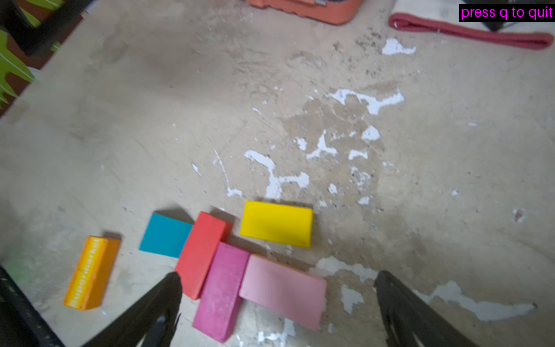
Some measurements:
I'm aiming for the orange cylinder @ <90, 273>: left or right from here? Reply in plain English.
Left for the orange cylinder @ <90, 273>.
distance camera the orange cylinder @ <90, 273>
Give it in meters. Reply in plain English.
Looks like 0.184 metres.
